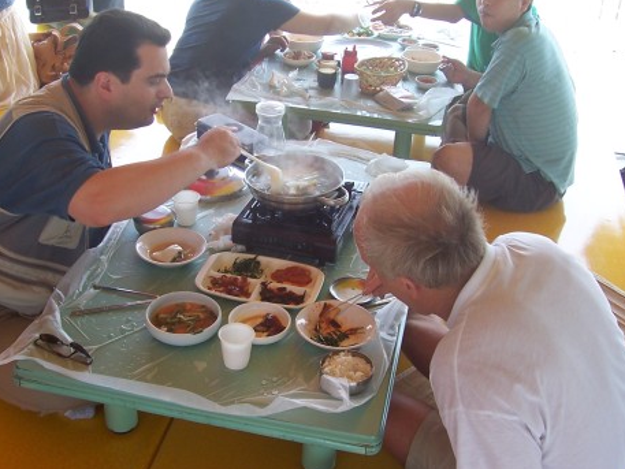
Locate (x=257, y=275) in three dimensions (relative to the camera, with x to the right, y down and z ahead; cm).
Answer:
(-19, 15, 240)

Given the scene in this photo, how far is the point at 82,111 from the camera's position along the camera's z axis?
2.45m

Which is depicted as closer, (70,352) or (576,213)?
(70,352)

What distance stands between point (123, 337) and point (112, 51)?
998 mm

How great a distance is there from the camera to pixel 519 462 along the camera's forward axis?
1524 millimetres

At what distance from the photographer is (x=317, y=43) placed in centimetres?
463

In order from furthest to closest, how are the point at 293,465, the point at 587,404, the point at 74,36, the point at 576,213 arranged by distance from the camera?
the point at 74,36 > the point at 576,213 > the point at 293,465 > the point at 587,404

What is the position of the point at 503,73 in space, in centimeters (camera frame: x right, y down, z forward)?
(99, -83, 354)

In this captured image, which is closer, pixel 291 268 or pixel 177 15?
pixel 291 268

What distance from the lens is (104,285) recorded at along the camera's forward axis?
231 centimetres

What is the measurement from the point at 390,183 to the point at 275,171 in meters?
0.91

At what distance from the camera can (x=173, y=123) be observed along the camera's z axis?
15.1 feet

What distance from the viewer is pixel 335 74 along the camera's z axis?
161 inches

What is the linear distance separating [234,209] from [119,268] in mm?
599

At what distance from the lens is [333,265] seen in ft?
8.11

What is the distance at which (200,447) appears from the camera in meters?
2.39

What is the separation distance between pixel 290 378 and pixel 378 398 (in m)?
0.26

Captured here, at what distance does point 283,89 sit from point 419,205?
2503 mm

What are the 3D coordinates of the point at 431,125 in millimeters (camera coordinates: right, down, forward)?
(659, -605, 3773)

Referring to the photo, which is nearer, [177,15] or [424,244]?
[424,244]

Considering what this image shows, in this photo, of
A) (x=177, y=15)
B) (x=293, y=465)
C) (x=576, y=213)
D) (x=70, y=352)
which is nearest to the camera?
(x=70, y=352)

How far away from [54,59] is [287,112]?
101 inches

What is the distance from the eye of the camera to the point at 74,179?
2.16 meters
